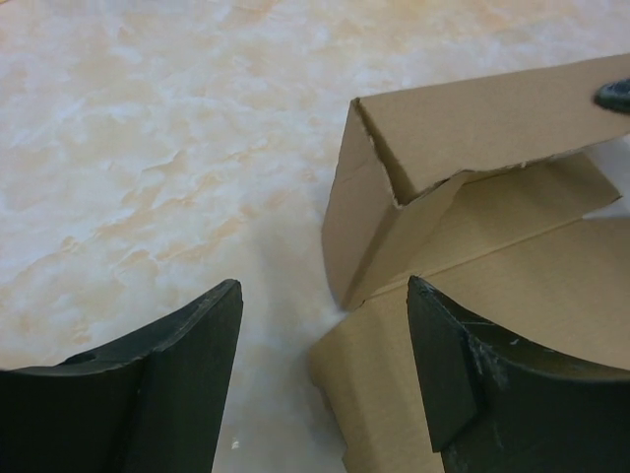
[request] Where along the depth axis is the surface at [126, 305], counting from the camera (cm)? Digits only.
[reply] 18.7
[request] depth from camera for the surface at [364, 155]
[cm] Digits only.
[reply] 14.9
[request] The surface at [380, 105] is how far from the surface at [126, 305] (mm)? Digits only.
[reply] 150
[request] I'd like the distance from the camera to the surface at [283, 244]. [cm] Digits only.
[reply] 21.6
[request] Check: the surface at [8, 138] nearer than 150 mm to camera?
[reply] Nope.
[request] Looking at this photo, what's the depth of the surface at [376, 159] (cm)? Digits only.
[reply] 14.1
